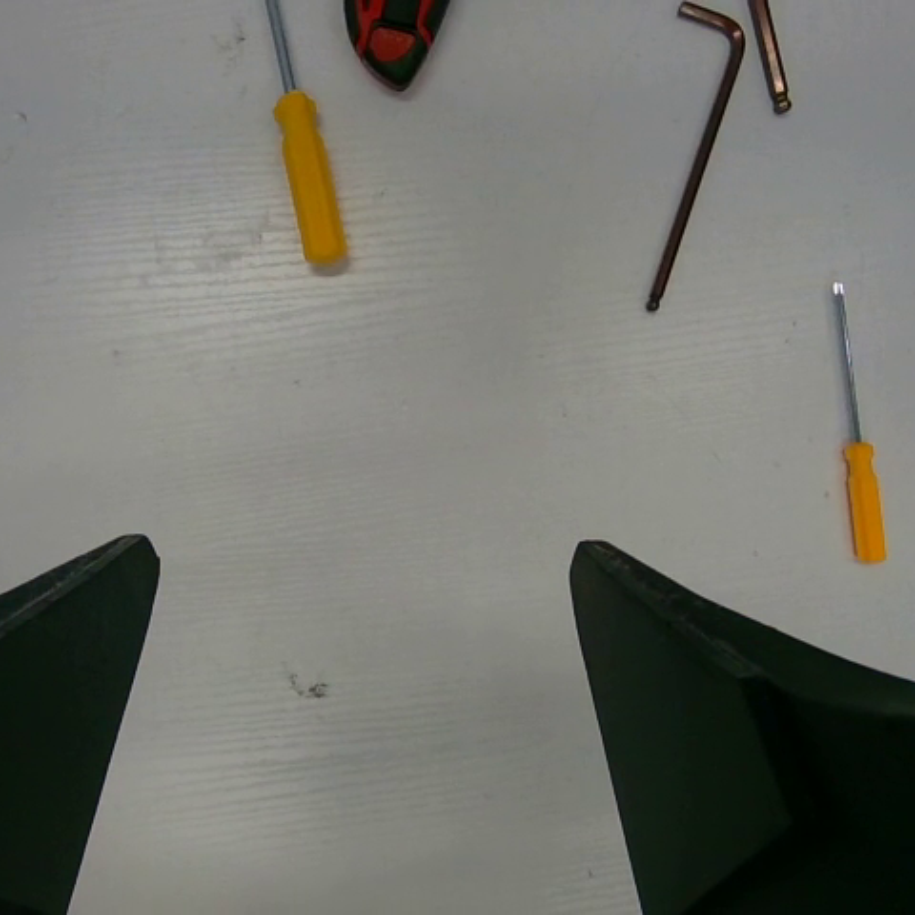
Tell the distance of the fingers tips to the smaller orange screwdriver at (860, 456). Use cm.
25.9
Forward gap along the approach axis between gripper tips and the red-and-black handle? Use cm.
23.6
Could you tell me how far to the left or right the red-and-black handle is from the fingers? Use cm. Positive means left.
-0.6
